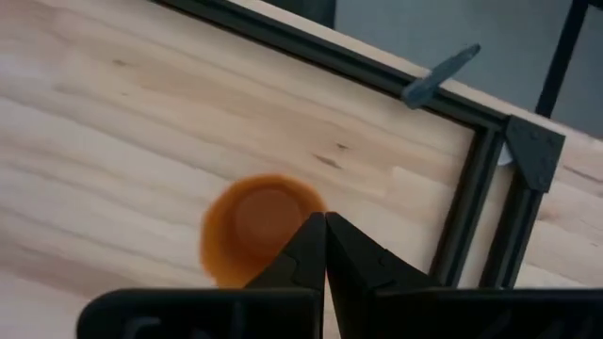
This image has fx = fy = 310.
Say the depth of the spot at 558,173.
Answer: 32.5 cm.
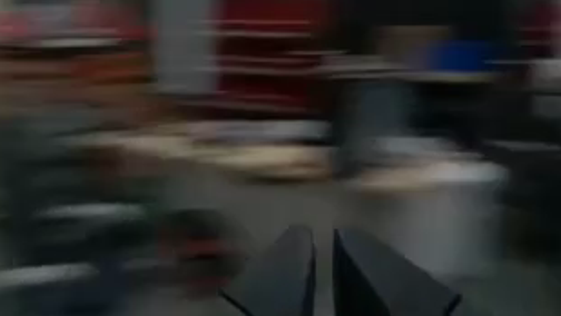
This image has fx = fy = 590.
Say the depth of the spot at 278,26.
Answer: 444.2 cm.
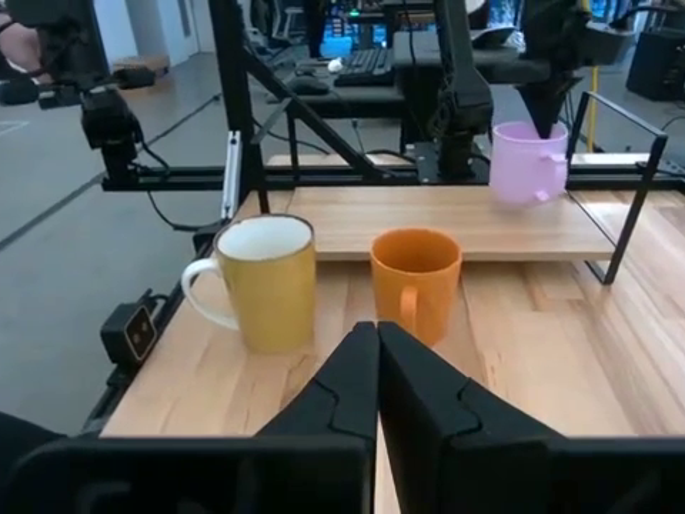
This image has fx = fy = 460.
Say the depth of the spot at 120,280.
Answer: 203.6 cm.
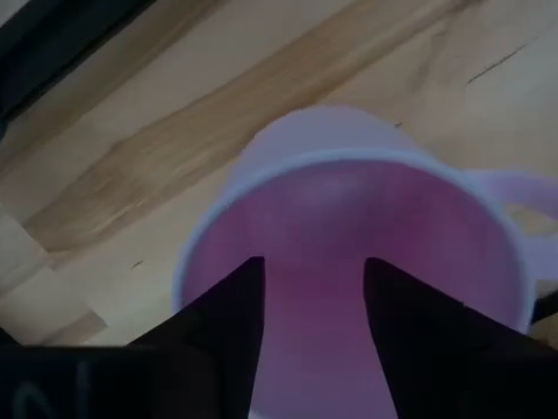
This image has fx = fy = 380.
Say the depth of the spot at 310,231.
Answer: 17.4 cm.
